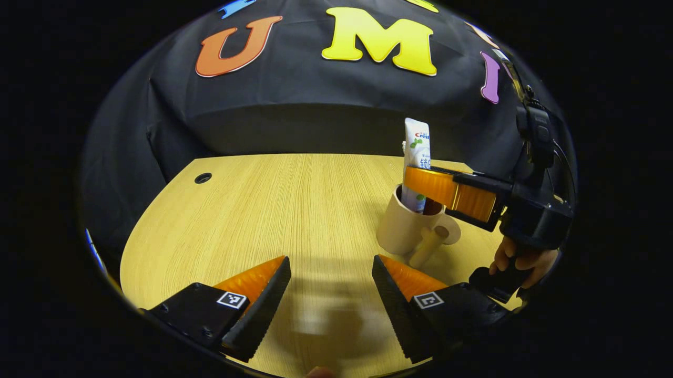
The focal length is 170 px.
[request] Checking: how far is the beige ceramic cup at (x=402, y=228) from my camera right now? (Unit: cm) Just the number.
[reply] 20.7
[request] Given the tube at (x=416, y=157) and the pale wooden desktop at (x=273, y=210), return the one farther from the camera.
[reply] pale wooden desktop
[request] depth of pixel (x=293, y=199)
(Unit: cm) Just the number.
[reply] 33.7
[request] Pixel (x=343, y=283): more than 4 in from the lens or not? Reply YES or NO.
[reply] YES
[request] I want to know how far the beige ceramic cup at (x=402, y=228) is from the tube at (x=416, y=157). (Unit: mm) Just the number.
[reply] 106
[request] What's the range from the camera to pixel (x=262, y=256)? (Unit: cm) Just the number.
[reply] 22.5
